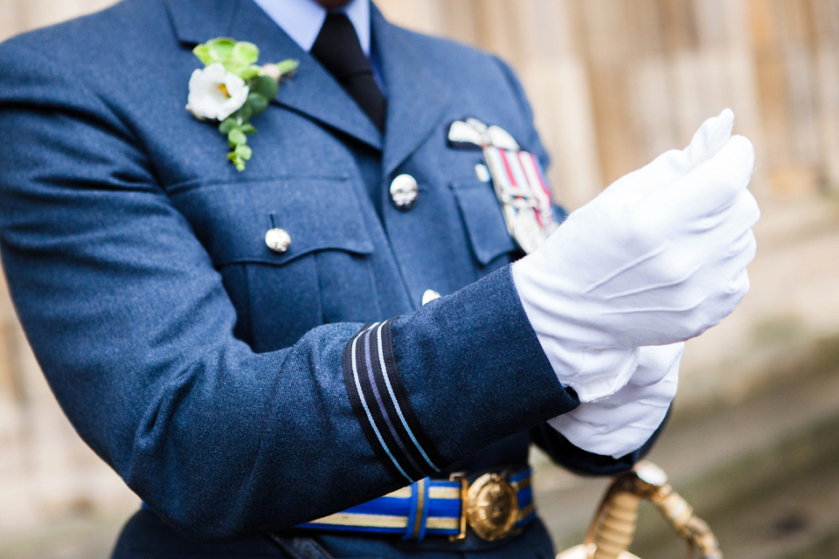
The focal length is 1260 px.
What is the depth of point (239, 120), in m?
0.947
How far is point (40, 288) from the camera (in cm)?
89.3
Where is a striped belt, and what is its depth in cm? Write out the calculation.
Location: (444, 509)
Endpoints: (297, 527), (531, 499)
Size in the image = √((531 − 297)² + (527 − 499)²) = 236 px
True size ≈ 18.0 cm
Distance from the camera = focal length × true size ÷ size in the image = 1260 × 18.0 ÷ 236 = 96.1 cm
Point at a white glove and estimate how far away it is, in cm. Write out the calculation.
Location: (643, 261)
Endpoints: (549, 358), (753, 151)
Size in the image = √((753 − 549)² + (358 − 151)²) = 291 px
True size ≈ 17.4 cm
Distance from the camera = focal length × true size ÷ size in the image = 1260 × 17.4 ÷ 291 = 75.3 cm
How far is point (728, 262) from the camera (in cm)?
75.7
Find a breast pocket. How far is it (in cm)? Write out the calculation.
Location: (293, 267)
Endpoints: (193, 189), (368, 313)
Size in the image = √((368 − 193)² + (313 − 189)²) = 214 px
True size ≈ 15.9 cm
Distance from the camera = focal length × true size ÷ size in the image = 1260 × 15.9 ÷ 214 = 93.6 cm
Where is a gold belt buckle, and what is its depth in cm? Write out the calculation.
Location: (488, 507)
Endpoints: (481, 475), (494, 541)
Size in the image = √((494 − 481)² + (541 − 475)²) = 67 px
True size ≈ 5.2 cm
Distance from the camera = focal length × true size ÷ size in the image = 1260 × 5.2 ÷ 67 = 97.8 cm
